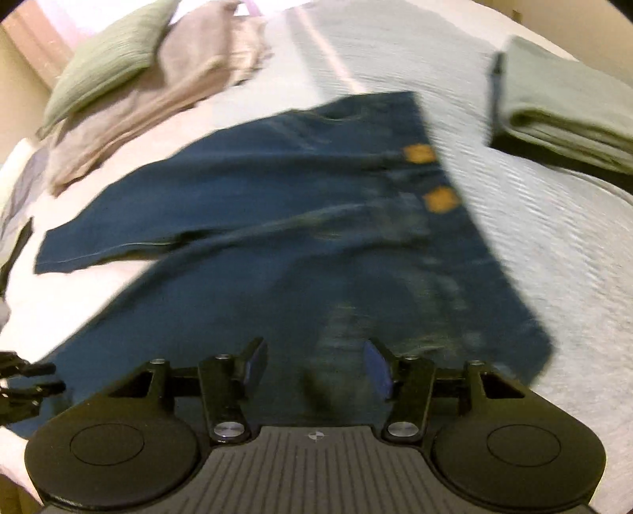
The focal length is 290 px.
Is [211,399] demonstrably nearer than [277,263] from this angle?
Yes

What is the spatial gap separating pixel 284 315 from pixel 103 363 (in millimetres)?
255

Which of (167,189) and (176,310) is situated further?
(167,189)

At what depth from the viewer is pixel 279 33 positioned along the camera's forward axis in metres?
0.63

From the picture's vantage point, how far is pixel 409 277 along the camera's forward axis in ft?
0.77

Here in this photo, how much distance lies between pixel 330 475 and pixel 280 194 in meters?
0.30

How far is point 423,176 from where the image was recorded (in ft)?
0.90

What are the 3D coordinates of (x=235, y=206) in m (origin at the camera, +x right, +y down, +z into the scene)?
(-0.086, -0.075, 0.324)

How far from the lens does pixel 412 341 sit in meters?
0.21

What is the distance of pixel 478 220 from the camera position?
0.24 meters

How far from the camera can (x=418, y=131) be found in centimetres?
29.5

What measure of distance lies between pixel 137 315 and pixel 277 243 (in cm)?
18.9

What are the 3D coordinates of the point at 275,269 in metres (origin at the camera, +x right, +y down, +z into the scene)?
(-0.033, -0.003, 0.267)

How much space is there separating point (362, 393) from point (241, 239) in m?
0.19

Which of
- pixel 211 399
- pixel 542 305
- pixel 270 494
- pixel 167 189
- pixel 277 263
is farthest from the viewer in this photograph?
pixel 167 189

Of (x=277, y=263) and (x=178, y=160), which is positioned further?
(x=178, y=160)

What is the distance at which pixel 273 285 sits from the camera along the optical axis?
25.9cm

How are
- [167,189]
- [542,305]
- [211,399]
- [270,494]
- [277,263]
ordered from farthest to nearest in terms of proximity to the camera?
[167,189] → [277,263] → [542,305] → [211,399] → [270,494]

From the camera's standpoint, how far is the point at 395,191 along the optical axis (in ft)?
0.91

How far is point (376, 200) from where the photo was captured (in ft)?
0.92

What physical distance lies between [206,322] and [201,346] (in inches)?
0.91

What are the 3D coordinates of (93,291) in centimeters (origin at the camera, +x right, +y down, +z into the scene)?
(-34.9, 3.0, 37.6)

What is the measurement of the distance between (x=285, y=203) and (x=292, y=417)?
210mm
